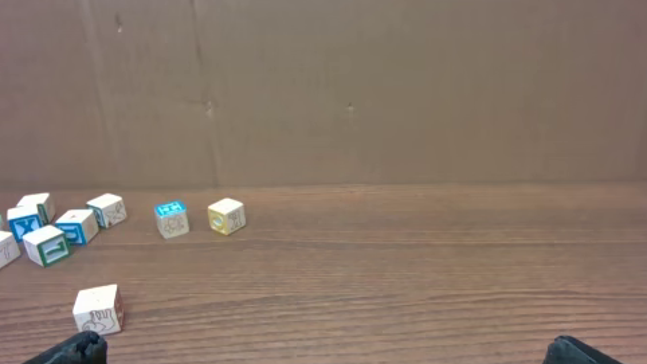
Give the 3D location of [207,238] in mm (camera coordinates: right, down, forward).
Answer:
(-134, 66, 506)

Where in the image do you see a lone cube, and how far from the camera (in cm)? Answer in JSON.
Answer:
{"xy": [98, 308], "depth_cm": 35.1}

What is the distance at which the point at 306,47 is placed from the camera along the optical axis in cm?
56.9

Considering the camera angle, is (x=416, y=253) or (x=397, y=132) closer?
(x=416, y=253)

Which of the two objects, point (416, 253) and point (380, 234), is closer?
point (416, 253)

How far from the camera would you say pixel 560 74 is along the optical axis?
0.571 meters

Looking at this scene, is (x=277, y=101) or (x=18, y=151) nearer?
(x=277, y=101)

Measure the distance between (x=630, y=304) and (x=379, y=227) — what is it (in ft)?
0.845

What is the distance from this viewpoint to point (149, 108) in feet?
1.995

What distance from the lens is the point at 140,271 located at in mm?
446

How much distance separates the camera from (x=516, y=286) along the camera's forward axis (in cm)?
40.3

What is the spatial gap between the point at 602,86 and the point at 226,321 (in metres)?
0.559

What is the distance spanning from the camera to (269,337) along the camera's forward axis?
0.353 meters

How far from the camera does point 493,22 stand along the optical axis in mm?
549

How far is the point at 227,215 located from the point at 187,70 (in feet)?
0.704

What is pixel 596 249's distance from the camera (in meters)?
0.459

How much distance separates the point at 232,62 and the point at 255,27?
5.4 centimetres

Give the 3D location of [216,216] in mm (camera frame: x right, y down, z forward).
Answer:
(-124, 41, 510)
